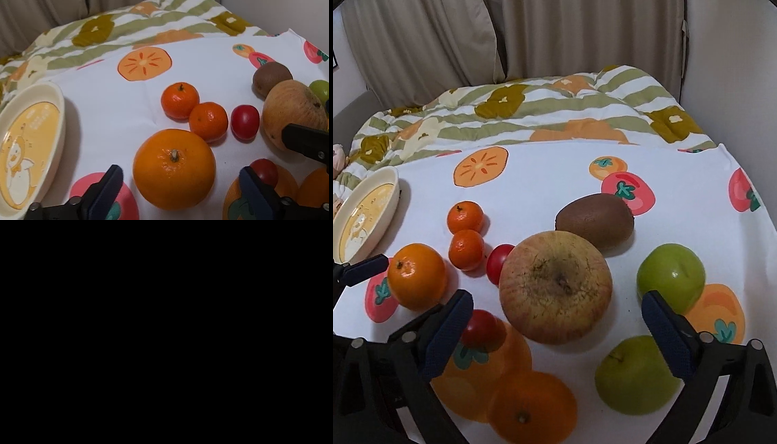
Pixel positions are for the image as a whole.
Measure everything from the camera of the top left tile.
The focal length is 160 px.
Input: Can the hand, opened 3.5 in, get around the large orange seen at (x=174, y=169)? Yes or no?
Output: yes
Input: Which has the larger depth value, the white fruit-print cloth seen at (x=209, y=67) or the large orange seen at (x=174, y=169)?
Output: white fruit-print cloth
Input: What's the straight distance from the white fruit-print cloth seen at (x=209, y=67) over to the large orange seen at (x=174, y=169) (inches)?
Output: 6.7
